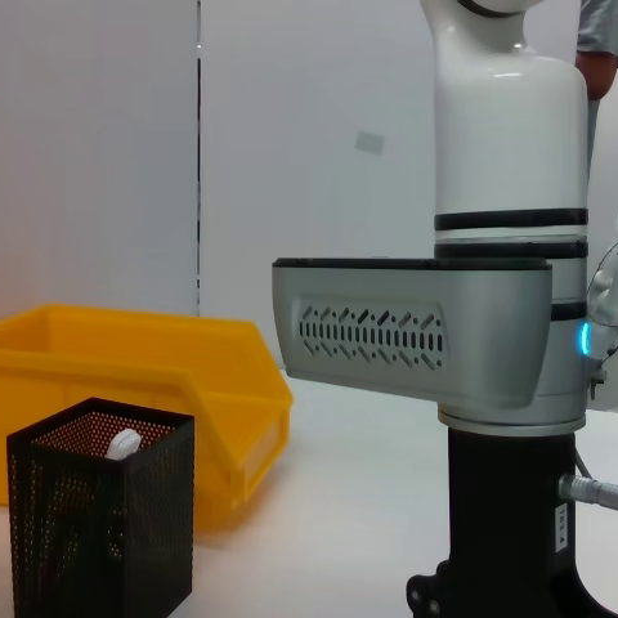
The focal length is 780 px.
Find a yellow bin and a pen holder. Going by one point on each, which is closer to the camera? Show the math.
Yellow bin: pixel (27, 366), depth ≈ 51.9 cm
Pen holder: pixel (99, 527), depth ≈ 39.3 cm
Comparison: 39.3 < 51.9
Closer: pen holder
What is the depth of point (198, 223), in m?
0.917
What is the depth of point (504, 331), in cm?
26.9
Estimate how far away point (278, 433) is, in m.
0.607
